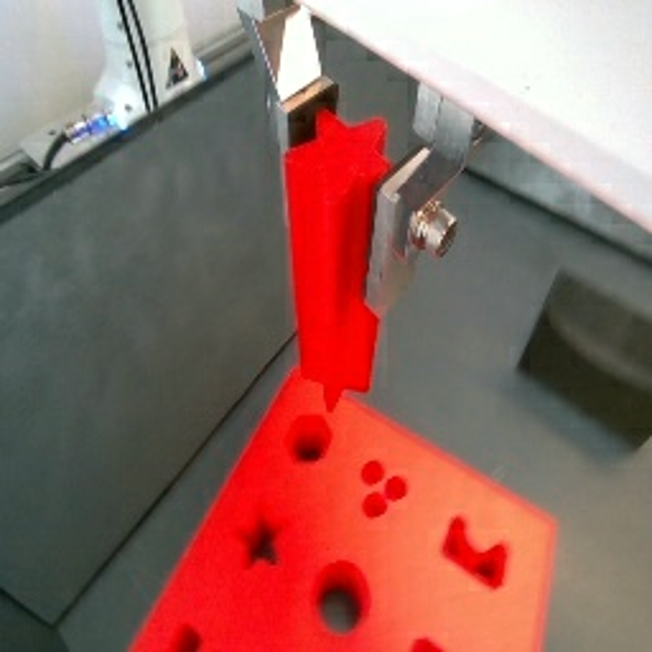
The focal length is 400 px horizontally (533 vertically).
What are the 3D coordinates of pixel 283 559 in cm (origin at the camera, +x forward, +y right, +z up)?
(28.7, -2.5, -12.5)

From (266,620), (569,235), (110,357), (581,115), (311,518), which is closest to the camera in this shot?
(581,115)

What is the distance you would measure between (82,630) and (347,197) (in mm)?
341

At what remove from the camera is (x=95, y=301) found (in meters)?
0.33

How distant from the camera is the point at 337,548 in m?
0.29

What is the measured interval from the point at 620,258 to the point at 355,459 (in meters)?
0.43

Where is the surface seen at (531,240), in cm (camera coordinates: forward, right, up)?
(53.2, 28.6, 8.9)

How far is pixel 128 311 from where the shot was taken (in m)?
0.35

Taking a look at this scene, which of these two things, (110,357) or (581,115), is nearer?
(581,115)

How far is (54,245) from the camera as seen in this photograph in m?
0.32

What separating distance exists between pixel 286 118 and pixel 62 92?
2.721 ft

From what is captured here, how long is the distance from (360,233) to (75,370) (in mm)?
290

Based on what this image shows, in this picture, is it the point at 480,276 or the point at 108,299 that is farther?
the point at 480,276

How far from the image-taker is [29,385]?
0.30m

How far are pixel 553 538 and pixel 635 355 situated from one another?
194 millimetres

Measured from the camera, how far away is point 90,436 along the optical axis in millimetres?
326

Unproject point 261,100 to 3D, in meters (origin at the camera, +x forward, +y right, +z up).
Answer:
(0.434, -0.062, 0.187)

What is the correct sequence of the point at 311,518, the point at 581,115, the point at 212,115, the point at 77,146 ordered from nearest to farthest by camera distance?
the point at 581,115 → the point at 311,518 → the point at 212,115 → the point at 77,146

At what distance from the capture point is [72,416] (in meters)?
0.32

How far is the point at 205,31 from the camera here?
3.065 ft

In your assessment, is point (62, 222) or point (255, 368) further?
point (255, 368)

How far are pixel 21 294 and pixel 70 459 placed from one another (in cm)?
10.4

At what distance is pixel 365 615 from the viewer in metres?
0.27
